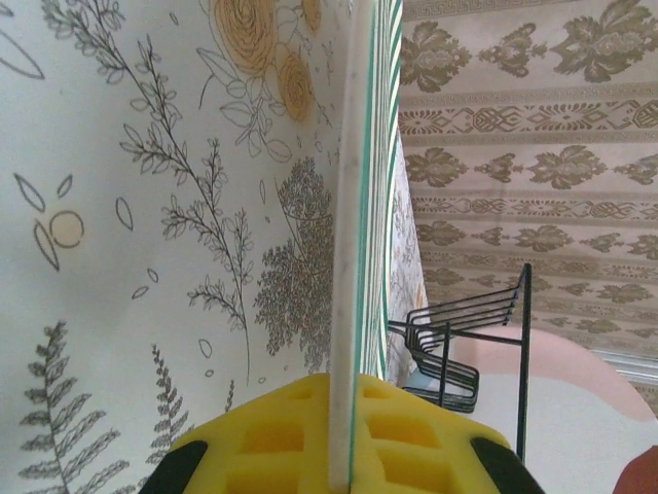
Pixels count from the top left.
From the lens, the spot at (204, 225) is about 119 mm away.
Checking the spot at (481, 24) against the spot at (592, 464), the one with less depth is the spot at (481, 24).
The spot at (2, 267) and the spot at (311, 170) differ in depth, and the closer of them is the spot at (2, 267).
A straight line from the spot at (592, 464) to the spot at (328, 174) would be 379 mm long.
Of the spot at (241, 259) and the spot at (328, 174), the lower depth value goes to the spot at (241, 259).
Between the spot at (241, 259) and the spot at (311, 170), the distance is 68 mm.
